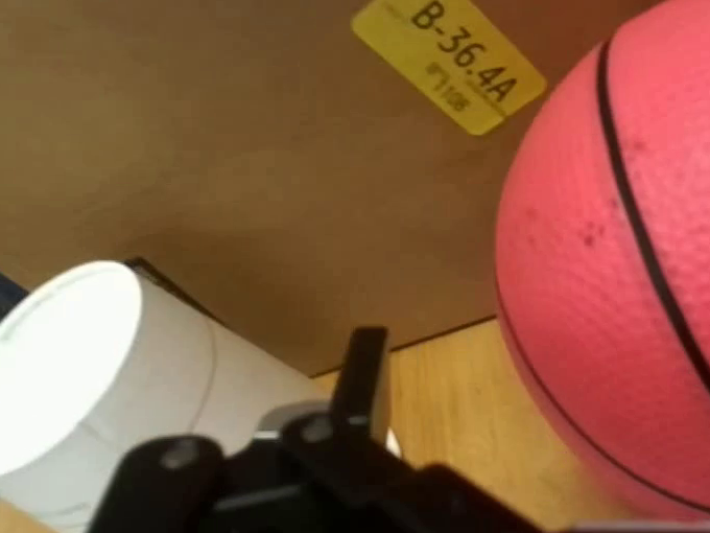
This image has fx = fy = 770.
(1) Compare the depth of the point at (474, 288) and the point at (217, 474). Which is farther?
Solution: I think the point at (474, 288).
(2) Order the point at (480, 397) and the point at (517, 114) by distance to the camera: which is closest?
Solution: The closer one is the point at (517, 114).
